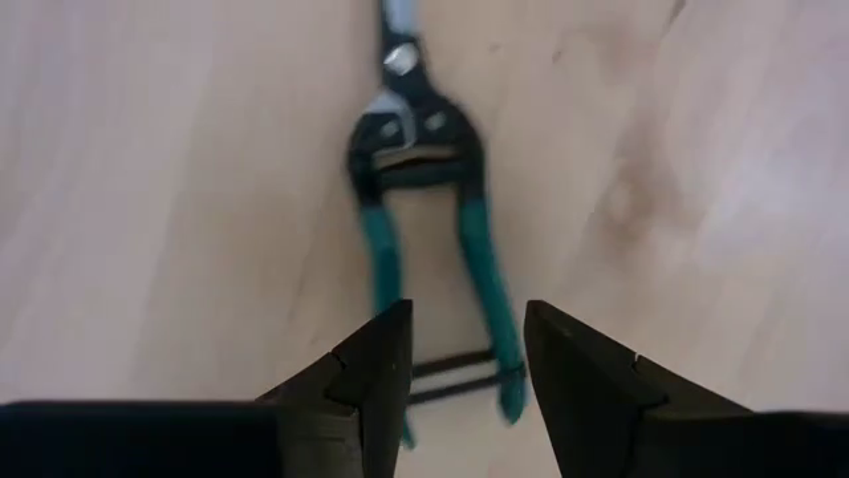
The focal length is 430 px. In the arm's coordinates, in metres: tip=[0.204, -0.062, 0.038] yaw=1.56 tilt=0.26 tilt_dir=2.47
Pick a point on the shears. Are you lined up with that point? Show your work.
Shears: at (474, 237)
Spot straight below the gripper: (432, 272)
Offset right in the image: about 0.015 m
Offset up in the image: about 0.014 m
Image right, in the arm's axes = (cos(yaw), sin(yaw)) = (cos(1.56), sin(1.56)) = (0.011, 1.000)
Image up, in the arm's axes = (-sin(yaw), cos(yaw)) = (-1.000, 0.011)
Move = offset right * image right + offset up * image up = 0.015 * (0.011, 1.000) + 0.014 * (-1.000, 0.011) = (-0.014, 0.015) m
New position = tip + move = (0.204, -0.062) + (-0.014, 0.015) = (0.190, -0.047) m
Length of the move = sqrt((-0.014)^2 + 0.015^2) = 0.021 m
Lined up (within 0.02 m)? 0.021 >= 0.02, so no
